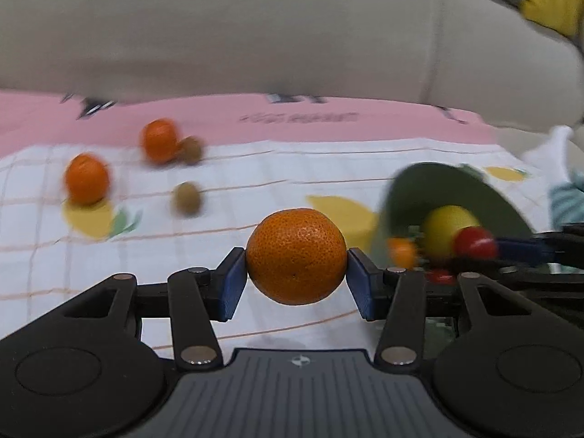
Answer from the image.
Measured across, the orange tangerine located at (297, 256) comes to 0.04 metres.
Out of the orange tangerine located at (297, 256) and the checked cloth located at (23, 258), closest to the camera is the orange tangerine.
